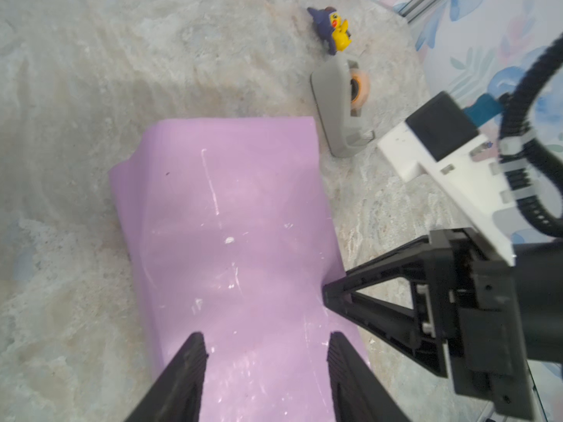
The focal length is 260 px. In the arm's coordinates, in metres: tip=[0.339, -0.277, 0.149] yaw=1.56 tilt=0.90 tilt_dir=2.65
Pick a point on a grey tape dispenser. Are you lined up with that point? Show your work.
Grey tape dispenser: pixel (339, 111)
Going straight down, the gripper lands at: (208, 324)
Gap right in the picture ≈ 0.175 m
Gap up in the picture ≈ 0.218 m
Picture right, in the arm's axes = (cos(yaw), sin(yaw)) = (cos(1.56), sin(1.56)) = (0.011, 1.000)
Picture up, in the arm's axes = (-sin(yaw), cos(yaw)) = (-1.000, 0.011)
Move = gap right × picture right + gap up × picture up = 0.175 × (0.011, 1.000) + 0.218 × (-1.000, 0.011) = (-0.216, 0.177) m
Goal = tip + move = (0.339, -0.277) + (-0.216, 0.177) = (0.123, -0.100) m
Distance to move = √((-0.216)² + 0.177²) = 0.279 m
Lined up (within 0.02 m)? 0.279 ≥ 0.02, so no
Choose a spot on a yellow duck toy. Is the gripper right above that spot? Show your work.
Yellow duck toy: pixel (339, 30)
Going straight down, the gripper lands at: (208, 324)
Gap right in the picture ≈ 0.186 m
Gap up in the picture ≈ 0.347 m
Picture right, in the arm's axes = (cos(yaw), sin(yaw)) = (cos(1.56), sin(1.56)) = (0.011, 1.000)
Picture up, in the arm's axes = (-sin(yaw), cos(yaw)) = (-1.000, 0.011)
Move = gap right × picture right + gap up × picture up = 0.186 × (0.011, 1.000) + 0.347 × (-1.000, 0.011) = (-0.345, 0.190) m
Goal = tip + move = (0.339, -0.277) + (-0.345, 0.190) = (-0.006, -0.087) m
Distance to move = √((-0.345)² + 0.190²) = 0.394 m
Lined up (within 0.02 m)? 0.394 ≥ 0.02, so no
